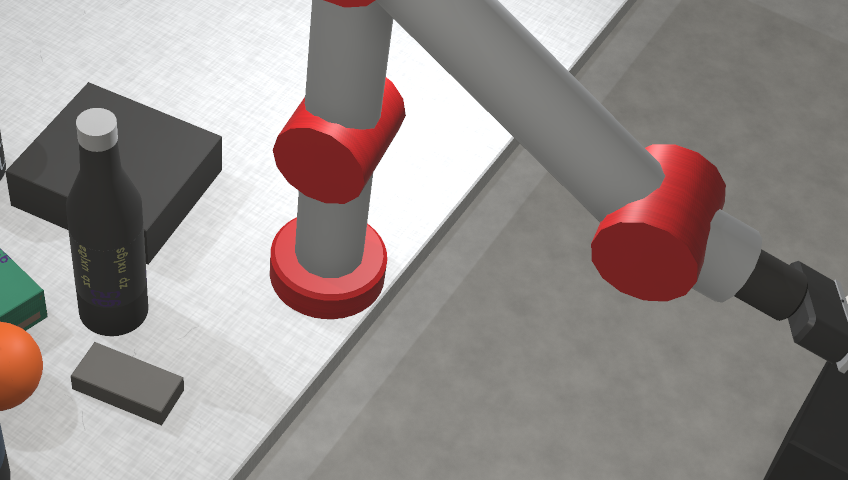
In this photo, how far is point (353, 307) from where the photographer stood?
4.086 feet

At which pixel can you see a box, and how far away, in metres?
(148,157), 1.292 metres

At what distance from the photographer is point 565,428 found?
2.323 metres

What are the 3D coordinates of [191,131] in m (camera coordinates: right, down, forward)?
(-0.218, -0.102, 1.319)

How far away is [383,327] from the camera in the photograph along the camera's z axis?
2417mm

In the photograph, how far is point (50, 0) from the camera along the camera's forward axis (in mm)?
1487

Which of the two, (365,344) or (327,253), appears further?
(365,344)

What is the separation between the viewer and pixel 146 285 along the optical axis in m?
1.210

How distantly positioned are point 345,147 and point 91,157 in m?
0.193

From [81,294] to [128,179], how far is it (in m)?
0.129

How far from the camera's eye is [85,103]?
1.328 metres

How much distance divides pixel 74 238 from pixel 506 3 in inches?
24.80

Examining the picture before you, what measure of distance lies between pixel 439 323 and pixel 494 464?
29.1cm

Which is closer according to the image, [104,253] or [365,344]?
[104,253]

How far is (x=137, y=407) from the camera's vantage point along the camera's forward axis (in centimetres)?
115.6

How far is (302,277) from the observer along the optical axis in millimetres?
1237

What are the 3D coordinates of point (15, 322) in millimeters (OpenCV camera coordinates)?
(-346, 70, 1190)

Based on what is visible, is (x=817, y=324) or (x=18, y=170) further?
(x=18, y=170)
